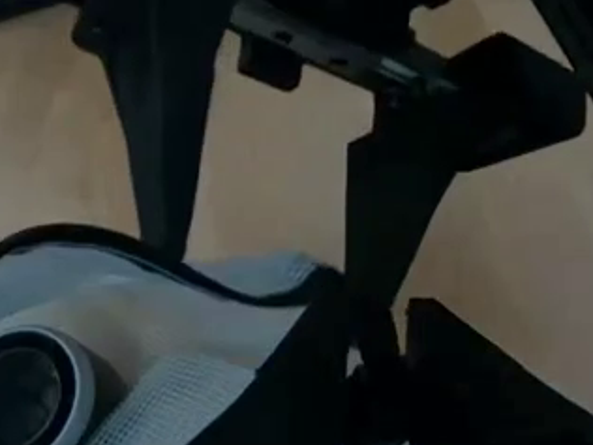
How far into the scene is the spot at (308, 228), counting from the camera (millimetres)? It's about 317 millimetres away.
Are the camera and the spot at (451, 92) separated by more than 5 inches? Yes
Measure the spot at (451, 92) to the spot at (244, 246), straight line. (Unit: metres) Roughly 0.163 metres in a straight line.
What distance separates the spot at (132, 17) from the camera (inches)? 6.0 inches or so.
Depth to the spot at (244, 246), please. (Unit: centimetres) It's roughly 32.0 centimetres from the lens.
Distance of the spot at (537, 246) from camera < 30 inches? Yes
